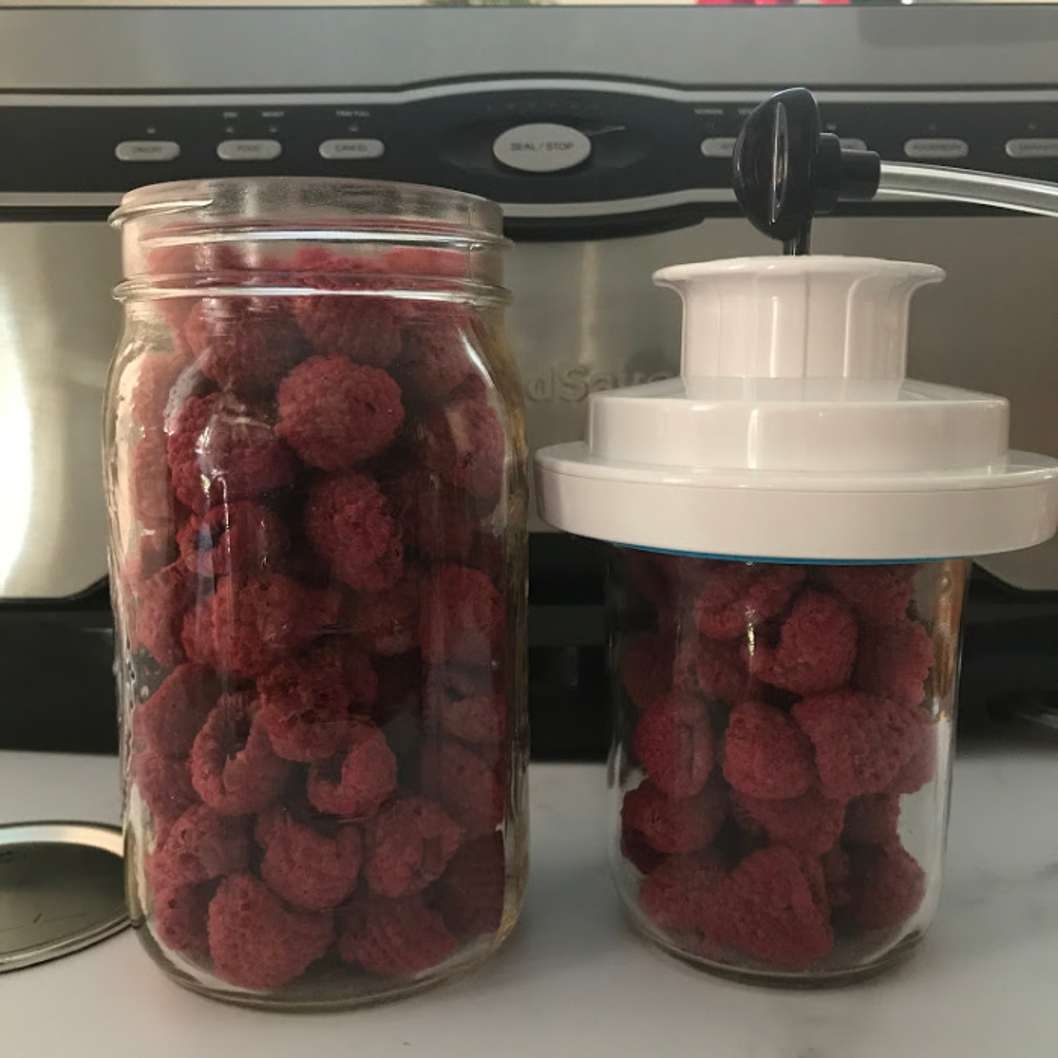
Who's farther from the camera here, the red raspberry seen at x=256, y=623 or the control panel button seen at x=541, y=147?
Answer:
The control panel button is farther.
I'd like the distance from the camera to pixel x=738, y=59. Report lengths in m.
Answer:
That's 0.433 m.
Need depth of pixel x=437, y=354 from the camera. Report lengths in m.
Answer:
About 0.331 m.
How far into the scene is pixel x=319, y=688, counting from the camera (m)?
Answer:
Pixel x=319, y=688 sits about 0.315 m away.
